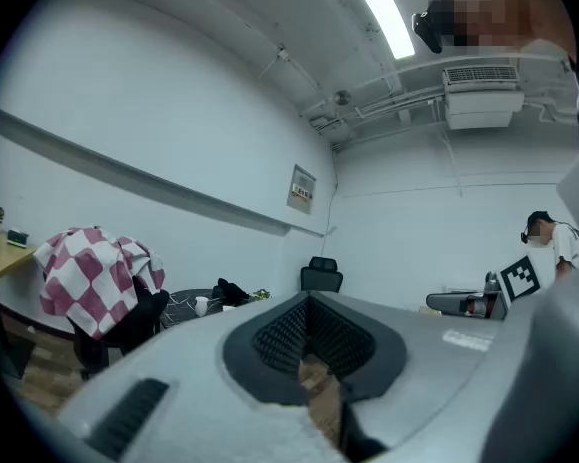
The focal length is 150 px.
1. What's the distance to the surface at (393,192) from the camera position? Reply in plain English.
That's 1.65 meters.
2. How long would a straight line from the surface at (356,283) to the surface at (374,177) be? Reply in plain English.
It comes to 1.50 meters.
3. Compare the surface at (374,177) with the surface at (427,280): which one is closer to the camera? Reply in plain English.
The surface at (427,280) is closer.
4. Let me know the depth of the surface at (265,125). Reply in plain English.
Roughly 1.40 meters from the viewpoint.
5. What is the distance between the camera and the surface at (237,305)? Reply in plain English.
It's about 1.02 meters away.
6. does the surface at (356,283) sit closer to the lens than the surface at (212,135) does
no
